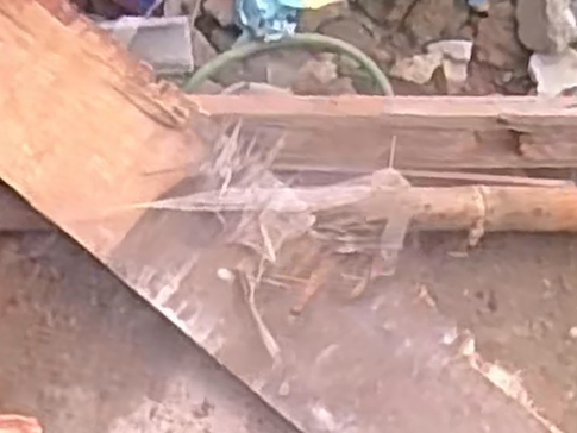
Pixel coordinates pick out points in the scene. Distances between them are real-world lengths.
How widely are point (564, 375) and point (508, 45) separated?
0.47 m

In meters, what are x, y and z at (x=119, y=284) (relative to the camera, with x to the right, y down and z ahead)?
(-0.219, 0.087, 1.238)

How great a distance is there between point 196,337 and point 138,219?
0.16 metres

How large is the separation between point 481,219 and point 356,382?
0.27 metres

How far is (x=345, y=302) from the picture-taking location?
1199mm

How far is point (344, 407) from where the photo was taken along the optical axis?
118.9cm

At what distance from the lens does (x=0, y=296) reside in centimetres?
124.0

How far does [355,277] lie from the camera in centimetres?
119.9

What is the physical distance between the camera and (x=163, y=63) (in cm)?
128.2

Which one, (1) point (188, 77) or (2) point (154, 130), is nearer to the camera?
(2) point (154, 130)

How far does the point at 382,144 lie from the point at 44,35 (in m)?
0.46

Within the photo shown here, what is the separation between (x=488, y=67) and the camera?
4.493 feet

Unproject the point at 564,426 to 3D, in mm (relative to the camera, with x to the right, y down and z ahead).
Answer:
(353, 266, 1240)

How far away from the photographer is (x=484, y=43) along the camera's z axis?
136.7 cm

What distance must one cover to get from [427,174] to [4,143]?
1.834 feet

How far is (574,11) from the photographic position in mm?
1343

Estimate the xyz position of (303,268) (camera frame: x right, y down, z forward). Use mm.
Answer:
(19, 63, 1184)

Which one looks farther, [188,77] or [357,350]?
[188,77]

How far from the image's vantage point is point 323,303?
1191mm

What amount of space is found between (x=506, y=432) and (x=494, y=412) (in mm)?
27
